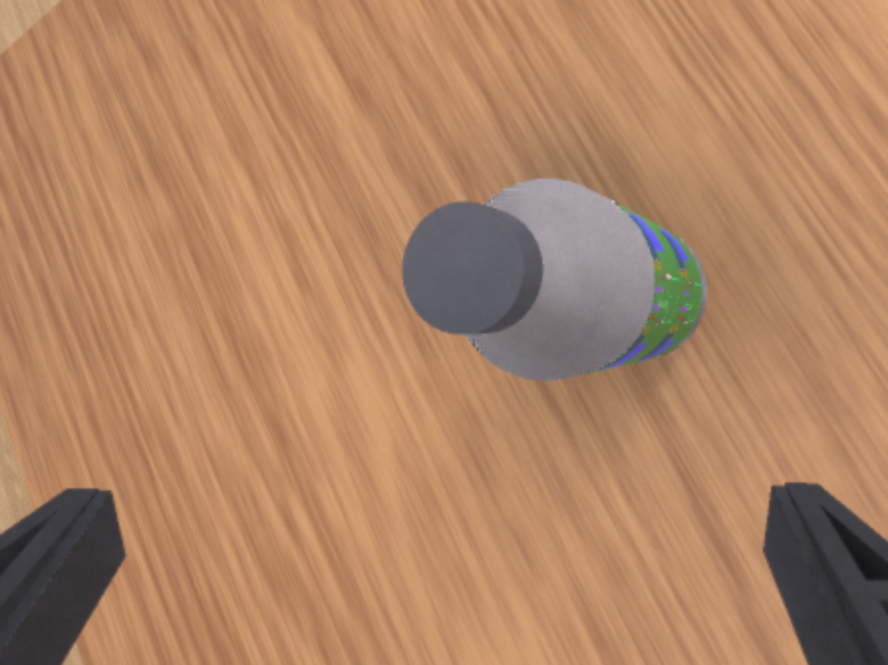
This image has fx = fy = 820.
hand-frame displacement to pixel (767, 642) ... right by 11.0 cm, down by 18.6 cm, forward by 14.8 cm
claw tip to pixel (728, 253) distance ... 24.9 cm
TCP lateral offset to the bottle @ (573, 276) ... right by 2.5 cm
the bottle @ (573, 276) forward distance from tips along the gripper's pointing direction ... 9.3 cm
